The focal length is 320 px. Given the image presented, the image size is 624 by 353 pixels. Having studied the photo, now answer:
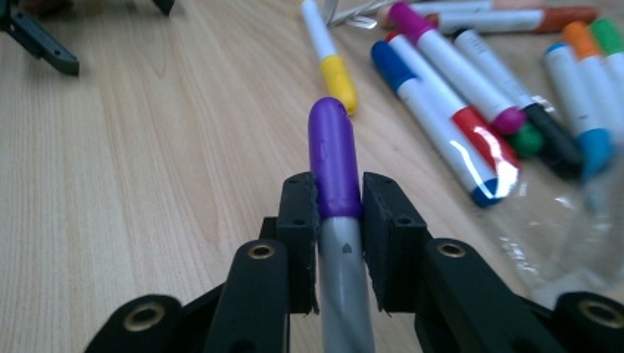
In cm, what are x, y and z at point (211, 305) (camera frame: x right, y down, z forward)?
(-2.1, 2.7, 6.7)

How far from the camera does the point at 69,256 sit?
152 millimetres

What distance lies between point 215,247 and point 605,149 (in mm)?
208

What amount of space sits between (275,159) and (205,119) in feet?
0.188

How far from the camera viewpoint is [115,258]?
15.2 centimetres

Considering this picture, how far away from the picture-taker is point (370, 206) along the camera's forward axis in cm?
9.3

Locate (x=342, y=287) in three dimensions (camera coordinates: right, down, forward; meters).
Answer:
(0.009, 0.030, 0.088)

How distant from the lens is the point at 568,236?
0.155m

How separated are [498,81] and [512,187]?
74mm

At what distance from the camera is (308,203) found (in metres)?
0.086

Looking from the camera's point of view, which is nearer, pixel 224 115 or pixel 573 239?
pixel 573 239

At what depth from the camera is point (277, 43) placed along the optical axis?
251 mm

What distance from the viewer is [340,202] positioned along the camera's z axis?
0.325 feet

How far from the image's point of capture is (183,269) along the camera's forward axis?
0.487ft

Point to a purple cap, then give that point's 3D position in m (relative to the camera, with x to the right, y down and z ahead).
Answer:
(336,184), at (0.008, 0.002, 0.104)

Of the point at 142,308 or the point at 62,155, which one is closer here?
the point at 142,308

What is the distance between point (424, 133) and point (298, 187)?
0.126m

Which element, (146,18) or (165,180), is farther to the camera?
(146,18)
